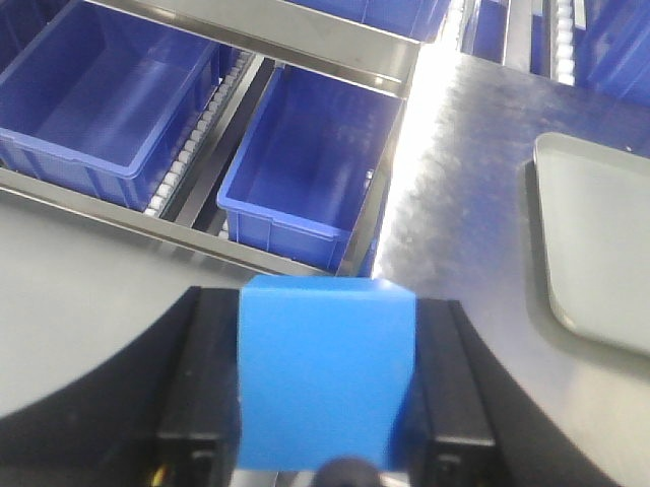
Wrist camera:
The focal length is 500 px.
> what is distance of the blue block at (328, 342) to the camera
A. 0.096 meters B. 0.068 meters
A. 0.096 meters
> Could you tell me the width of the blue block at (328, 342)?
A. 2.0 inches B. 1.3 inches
B. 1.3 inches
